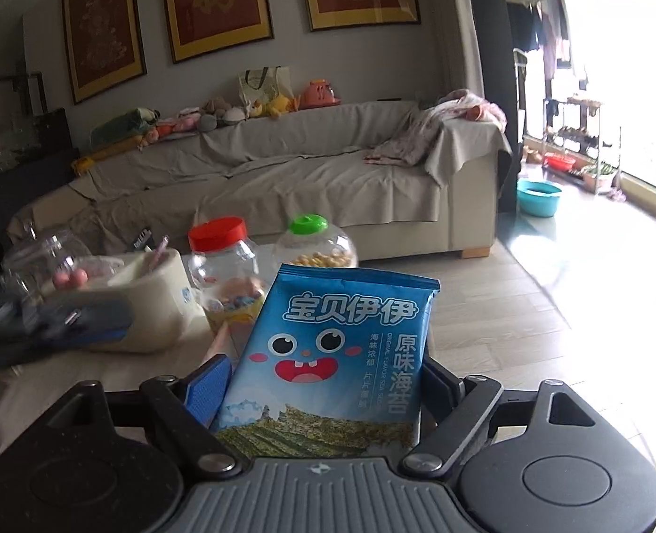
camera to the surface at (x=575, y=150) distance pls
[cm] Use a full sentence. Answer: The camera is separated from the surface at (x=575, y=150) by 263.5 cm.
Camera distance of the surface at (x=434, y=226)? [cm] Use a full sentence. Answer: From the viewpoint of this photo, the surface at (x=434, y=226) is 148.8 cm away.
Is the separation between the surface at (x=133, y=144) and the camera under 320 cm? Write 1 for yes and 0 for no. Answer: 1
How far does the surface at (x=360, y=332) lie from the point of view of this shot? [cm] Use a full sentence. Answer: Relative to the camera, the surface at (x=360, y=332) sits at a depth of 13.6 cm.
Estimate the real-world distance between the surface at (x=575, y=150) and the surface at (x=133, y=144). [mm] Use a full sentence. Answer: The estimated distance from the surface at (x=133, y=144) to the surface at (x=575, y=150) is 3723 mm.
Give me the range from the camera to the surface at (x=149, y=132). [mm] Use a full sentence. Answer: Measured from the camera, the surface at (x=149, y=132) is 1947 mm away.
